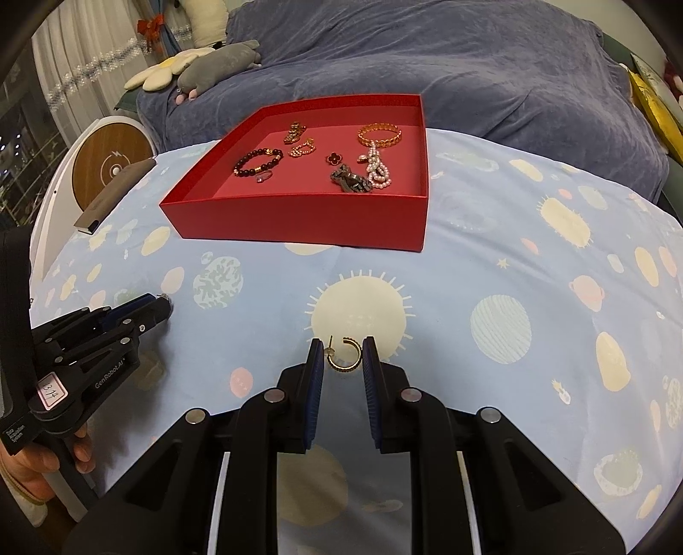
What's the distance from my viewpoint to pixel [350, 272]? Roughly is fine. approximately 19 centimeters
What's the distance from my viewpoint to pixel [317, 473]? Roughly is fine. approximately 11 centimeters
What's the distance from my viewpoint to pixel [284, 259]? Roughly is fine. approximately 20 centimeters
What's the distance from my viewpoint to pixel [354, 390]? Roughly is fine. approximately 14 centimeters
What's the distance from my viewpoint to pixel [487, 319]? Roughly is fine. approximately 15 centimeters
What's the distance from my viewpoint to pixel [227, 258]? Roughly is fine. approximately 21 centimeters
